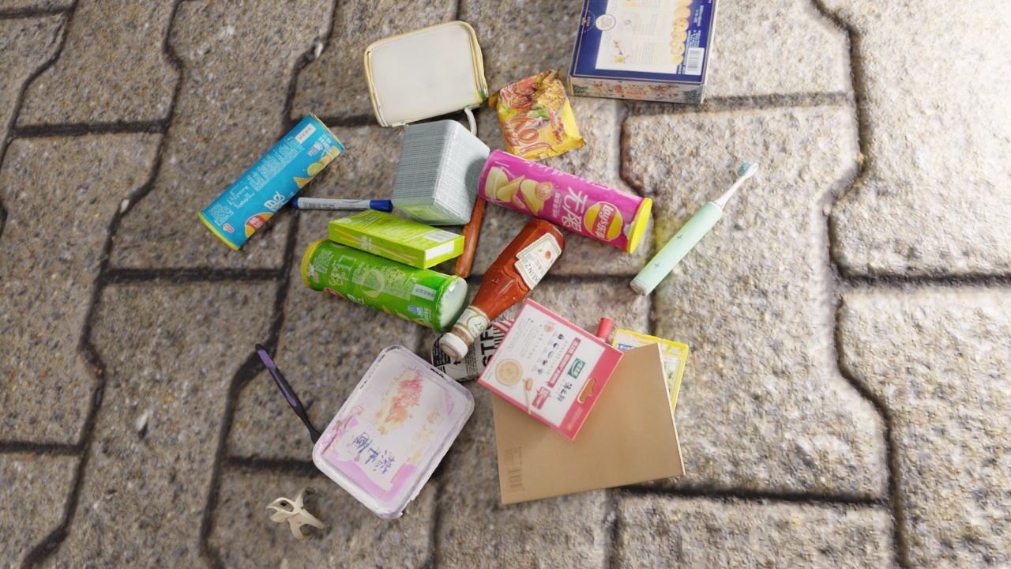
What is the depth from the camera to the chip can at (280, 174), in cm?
101.5
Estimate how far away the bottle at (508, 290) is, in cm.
87.5
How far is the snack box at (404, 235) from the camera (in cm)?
93.0
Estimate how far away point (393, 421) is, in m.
0.834
